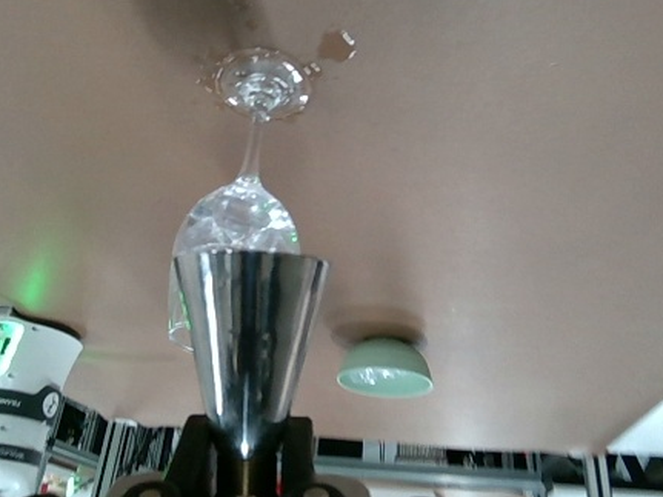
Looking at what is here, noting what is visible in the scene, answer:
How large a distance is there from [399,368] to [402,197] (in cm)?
33.4

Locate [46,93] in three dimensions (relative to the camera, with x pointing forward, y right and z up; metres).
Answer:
(0.445, -0.221, 0.121)

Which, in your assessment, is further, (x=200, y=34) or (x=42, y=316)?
(x=42, y=316)

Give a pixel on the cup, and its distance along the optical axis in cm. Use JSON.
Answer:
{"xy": [249, 326], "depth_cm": 14.0}

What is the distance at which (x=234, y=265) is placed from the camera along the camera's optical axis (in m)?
0.139

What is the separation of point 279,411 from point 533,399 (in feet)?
3.309

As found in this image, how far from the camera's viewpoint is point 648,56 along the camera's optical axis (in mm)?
387

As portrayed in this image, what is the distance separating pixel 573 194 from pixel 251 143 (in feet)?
0.904

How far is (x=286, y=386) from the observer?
0.481 feet

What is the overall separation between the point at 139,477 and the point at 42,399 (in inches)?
33.81

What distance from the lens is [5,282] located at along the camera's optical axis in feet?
2.566

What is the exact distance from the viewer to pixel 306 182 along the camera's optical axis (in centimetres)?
53.2

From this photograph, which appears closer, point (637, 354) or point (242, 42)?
point (242, 42)

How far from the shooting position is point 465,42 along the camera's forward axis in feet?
1.264

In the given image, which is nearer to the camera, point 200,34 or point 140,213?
point 200,34

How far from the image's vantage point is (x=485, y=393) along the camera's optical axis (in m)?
1.057

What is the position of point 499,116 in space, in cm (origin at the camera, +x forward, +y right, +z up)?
(44.2, 12.1, 9.6)

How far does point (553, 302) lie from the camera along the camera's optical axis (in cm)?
71.5
